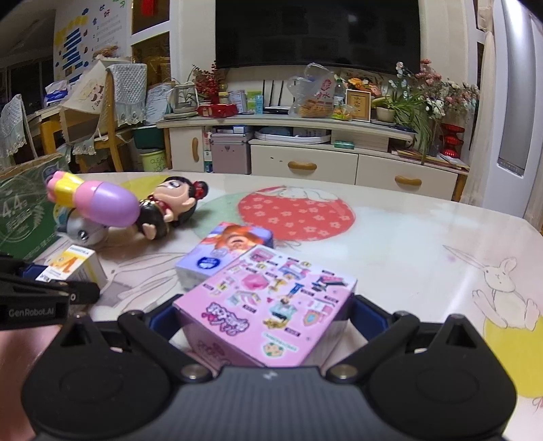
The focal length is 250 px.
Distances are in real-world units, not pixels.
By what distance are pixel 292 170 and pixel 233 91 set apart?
56.3 cm

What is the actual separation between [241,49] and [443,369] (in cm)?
155.7

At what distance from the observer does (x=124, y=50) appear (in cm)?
126.8

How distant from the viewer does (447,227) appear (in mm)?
255

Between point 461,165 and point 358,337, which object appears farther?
point 461,165

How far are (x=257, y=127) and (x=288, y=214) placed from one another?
42.34 inches

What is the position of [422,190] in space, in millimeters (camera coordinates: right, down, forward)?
(718, -224, 1037)

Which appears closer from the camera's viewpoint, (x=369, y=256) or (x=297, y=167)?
(x=369, y=256)

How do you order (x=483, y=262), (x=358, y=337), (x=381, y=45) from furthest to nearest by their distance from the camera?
(x=381, y=45) → (x=483, y=262) → (x=358, y=337)

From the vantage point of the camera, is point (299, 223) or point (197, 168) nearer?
point (299, 223)

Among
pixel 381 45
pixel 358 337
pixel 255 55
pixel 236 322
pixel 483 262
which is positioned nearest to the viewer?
pixel 236 322

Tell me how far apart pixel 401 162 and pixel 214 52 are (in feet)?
4.03

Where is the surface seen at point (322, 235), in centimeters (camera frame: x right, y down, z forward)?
(4.9, -0.2, 24.1)

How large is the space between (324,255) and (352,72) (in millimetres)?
1319

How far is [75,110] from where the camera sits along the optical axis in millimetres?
1004

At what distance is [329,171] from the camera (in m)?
1.13

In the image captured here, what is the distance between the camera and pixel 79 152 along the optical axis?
1265 mm

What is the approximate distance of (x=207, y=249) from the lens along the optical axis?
0.18 metres

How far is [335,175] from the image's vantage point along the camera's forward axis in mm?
1127

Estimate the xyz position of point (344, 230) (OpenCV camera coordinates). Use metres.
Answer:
(0.074, -0.007, 0.249)

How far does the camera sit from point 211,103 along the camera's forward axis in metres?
1.26

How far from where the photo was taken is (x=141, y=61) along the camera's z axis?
1338 millimetres
